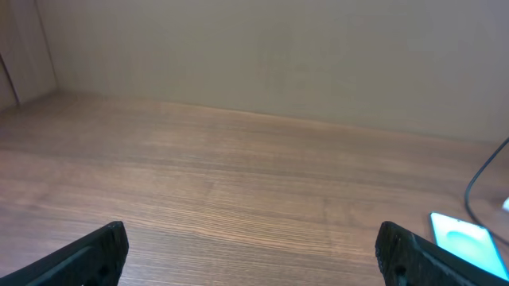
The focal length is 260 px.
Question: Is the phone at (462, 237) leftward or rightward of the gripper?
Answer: right

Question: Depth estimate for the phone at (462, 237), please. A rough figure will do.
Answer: approximately 33 cm

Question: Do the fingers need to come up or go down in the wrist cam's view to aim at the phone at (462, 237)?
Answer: down

